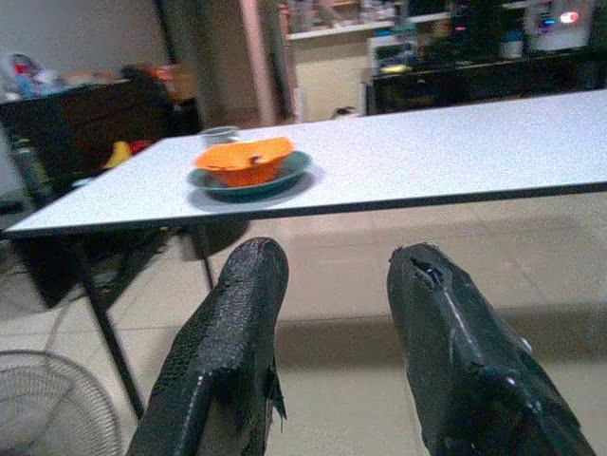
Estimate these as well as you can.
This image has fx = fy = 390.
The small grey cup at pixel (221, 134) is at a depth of 78 centimetres.
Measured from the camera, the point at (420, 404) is 8 centimetres away.
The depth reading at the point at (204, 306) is 7 centimetres.
